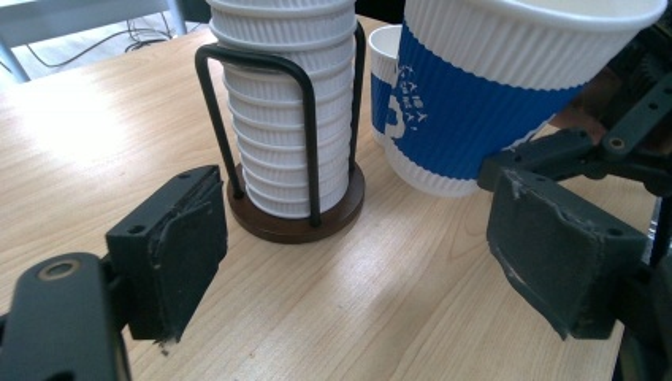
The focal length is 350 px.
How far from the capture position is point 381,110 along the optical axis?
29.5cm

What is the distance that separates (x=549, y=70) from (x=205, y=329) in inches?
8.03

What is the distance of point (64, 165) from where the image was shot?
0.971ft

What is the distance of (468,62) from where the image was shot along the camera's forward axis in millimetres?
109

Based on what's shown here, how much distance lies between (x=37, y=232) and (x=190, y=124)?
156 mm

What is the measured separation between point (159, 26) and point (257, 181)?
89.03 inches

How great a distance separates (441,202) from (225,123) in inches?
8.82

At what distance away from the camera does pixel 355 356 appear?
0.188m

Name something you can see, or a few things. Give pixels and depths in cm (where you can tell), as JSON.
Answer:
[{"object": "held cup", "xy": [490, 88], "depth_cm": 11.1}, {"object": "black wire holder", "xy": [297, 210]}]

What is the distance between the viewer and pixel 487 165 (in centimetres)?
13.8

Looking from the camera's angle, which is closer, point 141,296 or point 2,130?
point 141,296

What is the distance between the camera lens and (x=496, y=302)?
0.699 feet

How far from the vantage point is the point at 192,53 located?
46.9cm

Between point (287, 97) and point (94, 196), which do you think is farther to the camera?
point (94, 196)

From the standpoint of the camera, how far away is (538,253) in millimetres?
83

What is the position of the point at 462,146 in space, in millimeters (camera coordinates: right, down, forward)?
(50, -17, 136)

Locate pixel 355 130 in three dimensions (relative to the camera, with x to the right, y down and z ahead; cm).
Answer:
(1.5, -4.4, 25.6)

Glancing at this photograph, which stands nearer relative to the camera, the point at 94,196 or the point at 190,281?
the point at 190,281
